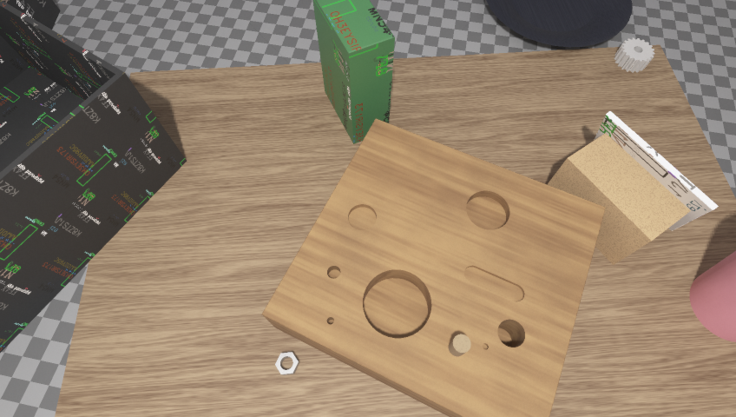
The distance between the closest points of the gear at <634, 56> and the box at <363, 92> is 0.277 metres.
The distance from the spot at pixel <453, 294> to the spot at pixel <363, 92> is 0.189 metres.
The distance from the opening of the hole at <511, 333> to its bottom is 0.033 metres.
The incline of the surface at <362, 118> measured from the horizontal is 90°.
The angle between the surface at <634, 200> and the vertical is 90°.
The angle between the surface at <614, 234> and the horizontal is 90°.
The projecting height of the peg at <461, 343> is 0.019 metres.
